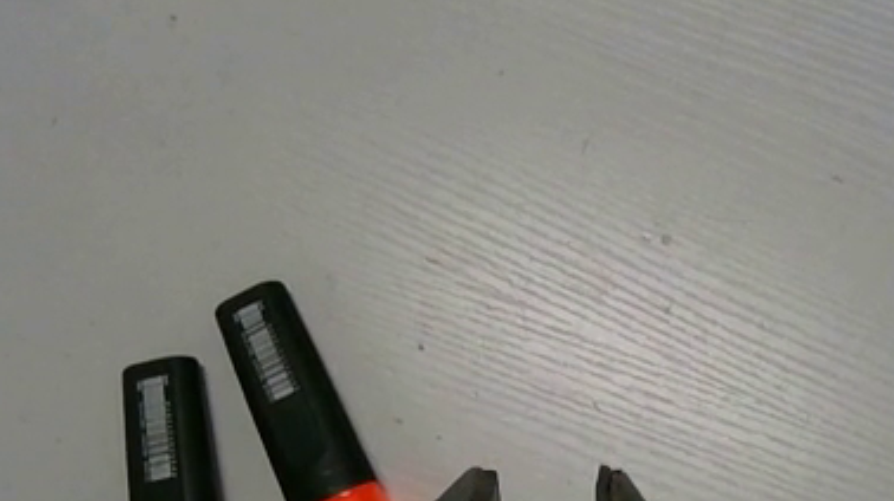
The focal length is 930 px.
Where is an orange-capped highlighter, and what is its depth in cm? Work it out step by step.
Position in the image: (334, 495)
Endpoints: (265, 446), (343, 411)
Size in the image = √((343 − 265)² + (446 − 411)²) = 85 px
Physical size ≈ 2.5 cm
Distance from the camera = focal length × physical size ÷ size in the image = 930 × 2.5 ÷ 85 = 27.4 cm
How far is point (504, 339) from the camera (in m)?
0.292
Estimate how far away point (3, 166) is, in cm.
31.4
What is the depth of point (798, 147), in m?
0.297
